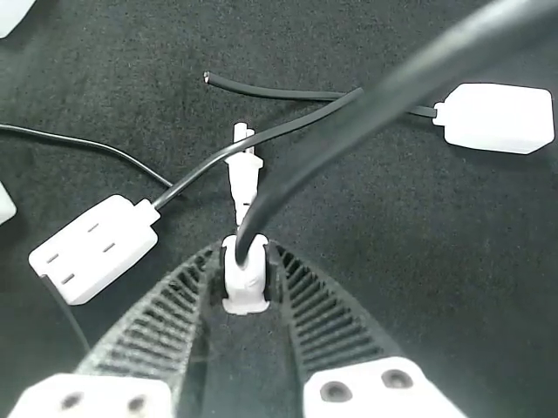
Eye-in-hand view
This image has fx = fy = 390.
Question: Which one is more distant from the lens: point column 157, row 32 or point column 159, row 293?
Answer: point column 157, row 32

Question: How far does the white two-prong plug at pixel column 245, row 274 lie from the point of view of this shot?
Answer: 12.0 centimeters

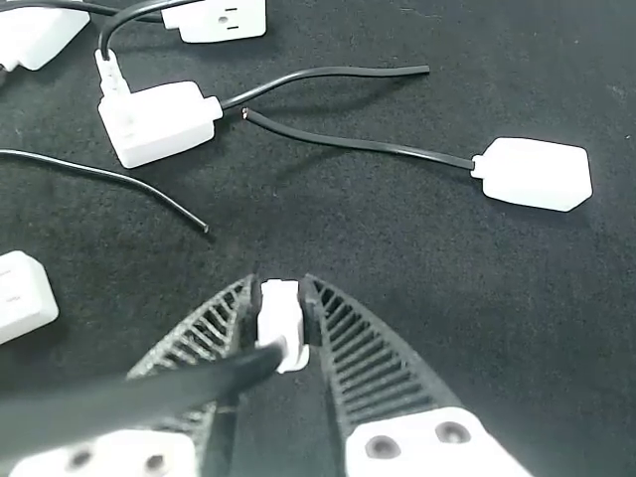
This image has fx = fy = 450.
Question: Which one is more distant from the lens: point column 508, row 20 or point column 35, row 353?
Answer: point column 508, row 20

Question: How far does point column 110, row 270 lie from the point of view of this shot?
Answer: 20.6 centimeters

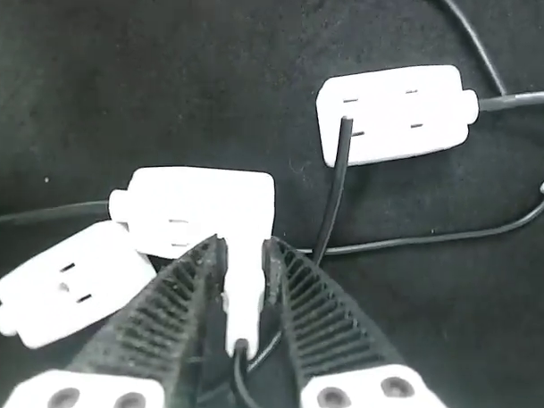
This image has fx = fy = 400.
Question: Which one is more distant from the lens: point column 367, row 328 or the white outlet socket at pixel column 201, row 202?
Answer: the white outlet socket at pixel column 201, row 202

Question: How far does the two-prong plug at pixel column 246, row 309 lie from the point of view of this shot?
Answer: 12.2 centimeters

